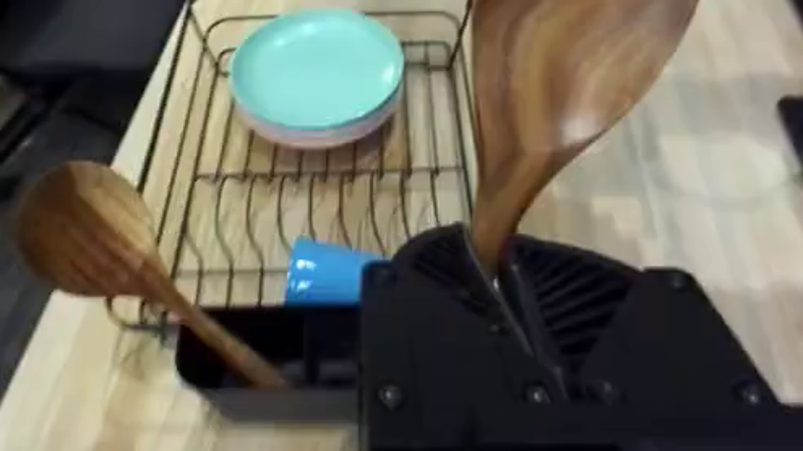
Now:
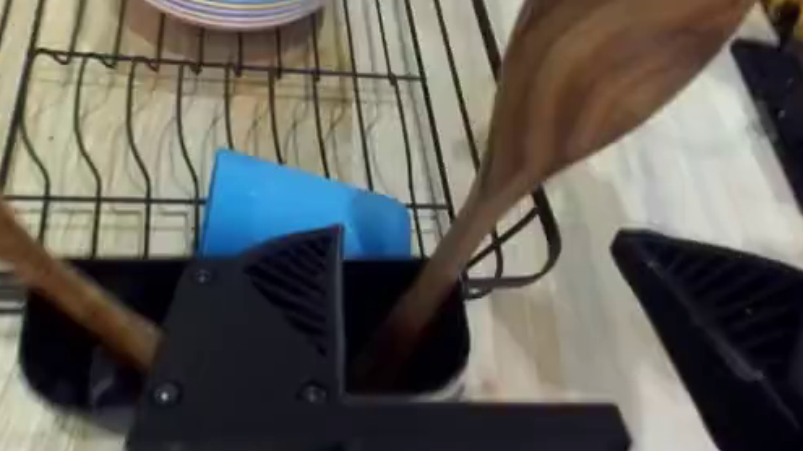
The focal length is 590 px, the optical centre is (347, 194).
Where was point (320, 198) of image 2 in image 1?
[360, 266]
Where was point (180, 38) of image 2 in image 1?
[288, 156]
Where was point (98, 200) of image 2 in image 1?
[231, 272]
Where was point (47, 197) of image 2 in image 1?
[201, 271]
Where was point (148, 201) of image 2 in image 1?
[262, 271]
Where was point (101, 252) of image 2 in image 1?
[233, 308]
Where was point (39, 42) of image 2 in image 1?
[199, 171]
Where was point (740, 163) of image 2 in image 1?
[773, 214]
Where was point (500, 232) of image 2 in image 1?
hidden
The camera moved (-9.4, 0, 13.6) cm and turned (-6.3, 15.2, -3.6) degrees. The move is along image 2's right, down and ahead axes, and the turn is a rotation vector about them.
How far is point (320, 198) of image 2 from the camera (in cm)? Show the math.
In image 1: (360, 266)
Lens distortion: small
With the camera's turn undone = (360, 266) rotated by (6.3, -15.2, 3.6) degrees = (198, 197)
Disparity in x = 198 - 320 = -122 px
Pixels from centre = 198 - 347 = -149 px
Depth = (focal length * move right - pixels from centre * move ahead) / disparity = (590 * (-9.4) - (-149) * 13.6) / (-122) = (-5546 - (-2026.4)) / (-122) = -3519.6 / (-122) = 28.8 cm
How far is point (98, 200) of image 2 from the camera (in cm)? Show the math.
In image 1: (231, 272)
Lens distortion: small
With the camera's turn undone = (231, 272) rotated by (6.3, -15.2, 3.6) degrees = (54, 197)
Disparity in x = 54 - 98 = -44 px
Pixels from centre = 54 - 347 = -293 px
Depth = (focal length * move right - pixels from centre * move ahead) / disparity = (590 * (-9.4) - (-293) * 13.6) / (-44) = (-5546 - (-3984.8)) / (-44) = -1561.2 / (-44) = 35.5 cm
